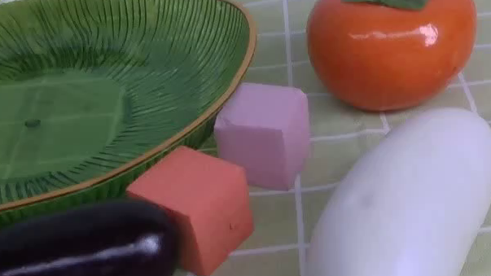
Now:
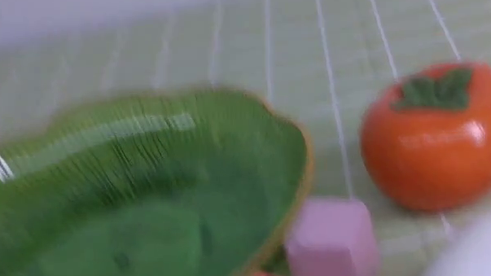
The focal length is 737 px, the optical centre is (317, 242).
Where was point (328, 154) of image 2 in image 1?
[272, 44]
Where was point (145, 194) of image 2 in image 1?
[68, 62]
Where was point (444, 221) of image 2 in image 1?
[384, 121]
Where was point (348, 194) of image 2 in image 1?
[288, 84]
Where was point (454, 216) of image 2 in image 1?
[395, 116]
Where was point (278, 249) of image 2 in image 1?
[207, 129]
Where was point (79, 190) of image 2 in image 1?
out of view
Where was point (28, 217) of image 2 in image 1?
out of view
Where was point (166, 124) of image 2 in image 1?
out of view
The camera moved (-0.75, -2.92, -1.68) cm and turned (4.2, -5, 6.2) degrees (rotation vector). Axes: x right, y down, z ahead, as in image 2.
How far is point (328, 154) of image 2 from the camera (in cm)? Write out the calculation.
Same point in image 1: (272, 44)
Lens distortion: small
Corrected for the turn = (272, 44) rotated by (-4.2, 5, -6.2) degrees = (319, 104)
Shift in y = 104 − 154 = -50 px
Pixels from centre = 104 − 242 = -138 px
Depth = (focal length × move down − pixels from centre × move ahead) ÷ shift = (737 × (-2.92) − (-138) × (-1.68)) ÷ (-50) = (-2152.04 − 231.84) ÷ (-50) = -2383.88 ÷ (-50) = 47.7 cm
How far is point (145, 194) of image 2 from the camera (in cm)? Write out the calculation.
Same point in image 1: (68, 62)
Lens distortion: small
Corrected for the turn = (68, 62) rotated by (-4.2, 5, -6.2) degrees = (126, 145)
Shift in y = 145 − 194 = -49 px
Pixels from centre = 145 − 242 = -97 px
Depth = (focal length × move down − pixels from centre × move ahead) ÷ shift = (737 × (-2.92) − (-97) × (-1.68)) ÷ (-49) = (-2152.04 − 162.96) ÷ (-49) = -2315 ÷ (-49) = 47.2 cm
